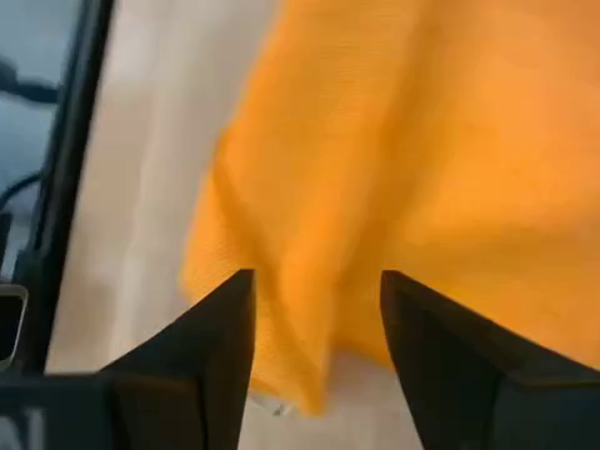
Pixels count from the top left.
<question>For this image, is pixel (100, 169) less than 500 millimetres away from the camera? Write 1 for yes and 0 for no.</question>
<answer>1</answer>
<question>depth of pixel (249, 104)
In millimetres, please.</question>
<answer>Estimated at 169 millimetres.</answer>
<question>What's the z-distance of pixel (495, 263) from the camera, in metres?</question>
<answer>Around 0.148 metres.</answer>
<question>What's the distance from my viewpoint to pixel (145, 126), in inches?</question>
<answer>About 8.7 inches.</answer>
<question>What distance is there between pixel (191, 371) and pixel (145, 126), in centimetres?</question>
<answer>Roughly 19.2 centimetres in a straight line.</answer>
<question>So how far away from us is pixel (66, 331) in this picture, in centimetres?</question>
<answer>Close to 22.5 centimetres.</answer>
